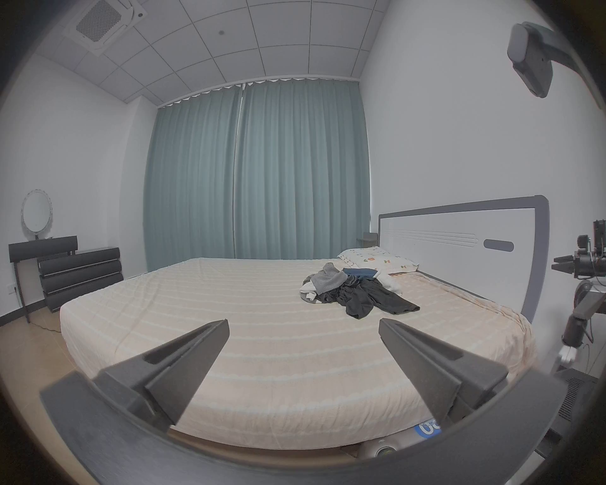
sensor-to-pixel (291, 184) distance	191 cm.
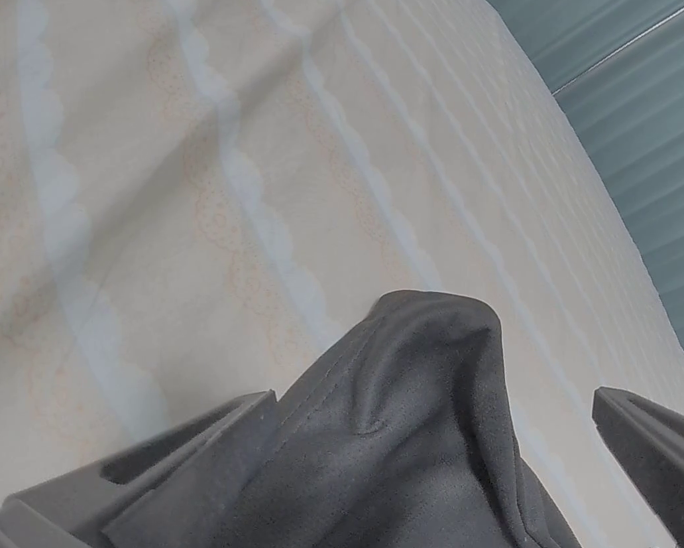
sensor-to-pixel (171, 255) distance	12 cm.
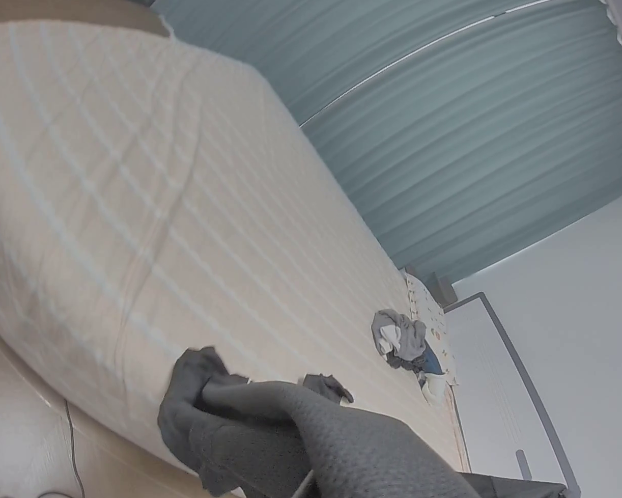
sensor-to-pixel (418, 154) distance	169 cm.
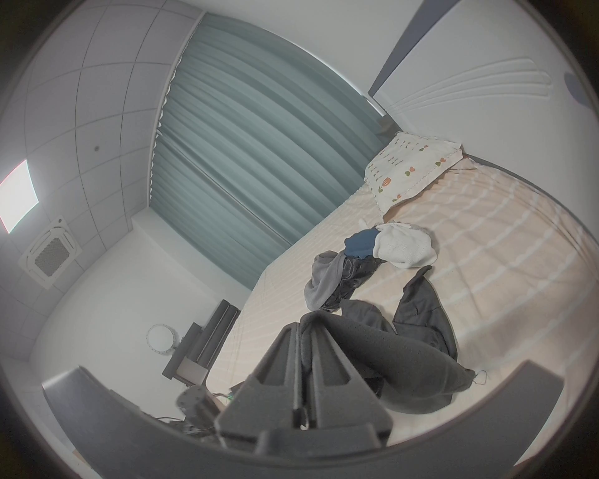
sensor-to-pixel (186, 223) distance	250 cm.
